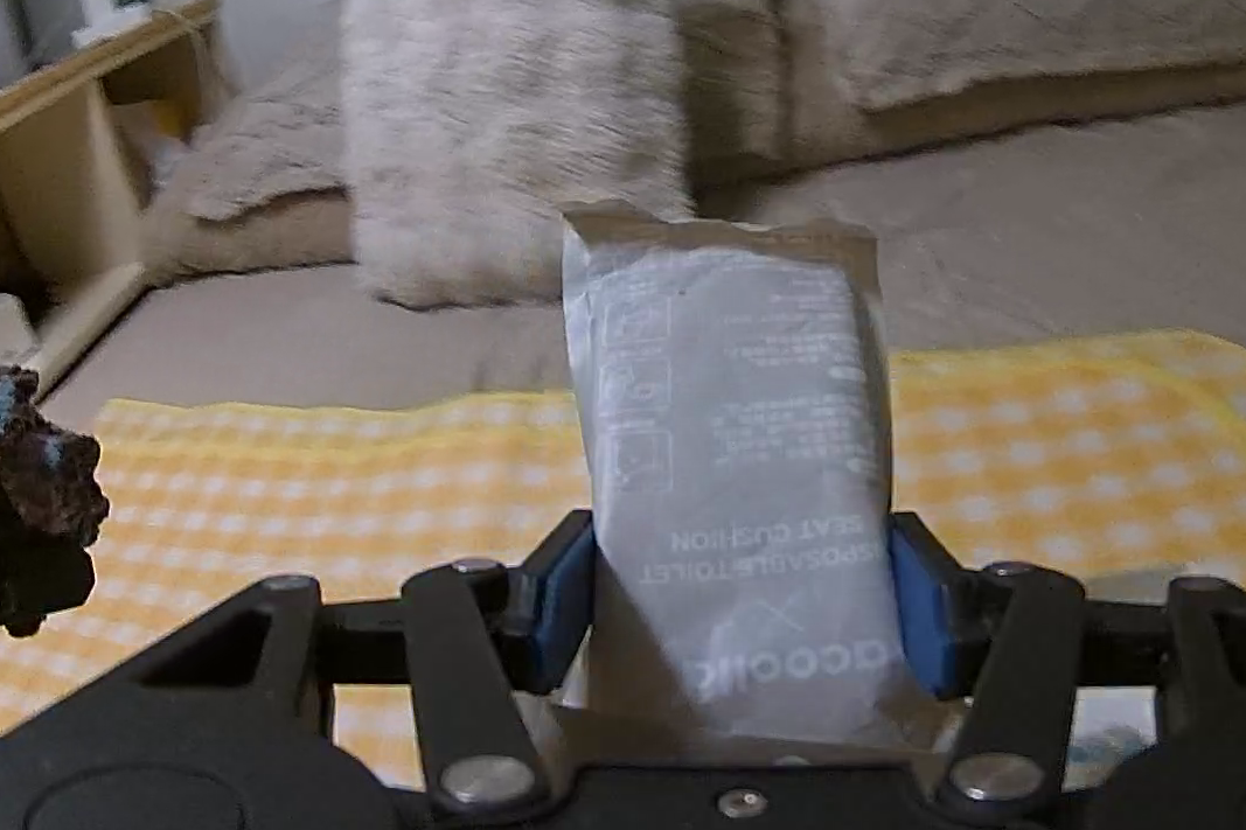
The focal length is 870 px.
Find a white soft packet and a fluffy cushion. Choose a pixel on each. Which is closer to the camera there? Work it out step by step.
White soft packet: at (728, 365), depth ~ 13.8 cm
Fluffy cushion: at (513, 54), depth ~ 71.9 cm
Depths: 13.8 < 71.9
Closer to the camera: white soft packet
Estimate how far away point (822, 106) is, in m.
0.876
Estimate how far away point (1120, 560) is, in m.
0.407
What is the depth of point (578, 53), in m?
0.717
